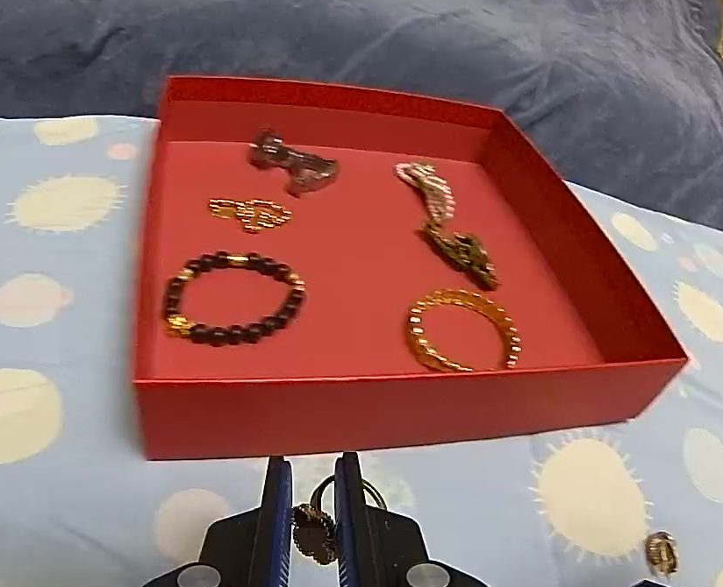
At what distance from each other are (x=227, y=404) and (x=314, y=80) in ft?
2.212

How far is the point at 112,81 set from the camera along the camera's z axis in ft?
2.267

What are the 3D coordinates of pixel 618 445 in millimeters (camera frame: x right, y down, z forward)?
(131, 74, 245)

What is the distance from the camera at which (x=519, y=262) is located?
330mm

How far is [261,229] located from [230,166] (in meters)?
0.066

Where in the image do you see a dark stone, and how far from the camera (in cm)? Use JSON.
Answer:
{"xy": [315, 525], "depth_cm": 11.5}

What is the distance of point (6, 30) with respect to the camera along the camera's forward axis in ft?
1.990

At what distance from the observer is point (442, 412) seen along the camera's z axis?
199mm

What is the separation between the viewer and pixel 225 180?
32.0 cm

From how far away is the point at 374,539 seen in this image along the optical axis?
0.086 meters

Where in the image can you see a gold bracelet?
[461,330]

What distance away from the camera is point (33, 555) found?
0.143m

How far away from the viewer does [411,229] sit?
0.329 m

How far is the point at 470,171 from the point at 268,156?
0.509ft

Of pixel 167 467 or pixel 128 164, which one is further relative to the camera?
pixel 128 164

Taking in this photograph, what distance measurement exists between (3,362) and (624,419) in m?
0.295

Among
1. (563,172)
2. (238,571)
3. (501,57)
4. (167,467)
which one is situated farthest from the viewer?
(563,172)

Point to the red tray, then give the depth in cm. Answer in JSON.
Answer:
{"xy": [403, 405], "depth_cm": 19.0}

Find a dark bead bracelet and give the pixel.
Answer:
[233,300]

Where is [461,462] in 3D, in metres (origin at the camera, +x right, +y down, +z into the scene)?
(0.043, 0.070, 0.218)

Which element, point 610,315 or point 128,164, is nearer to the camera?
point 610,315
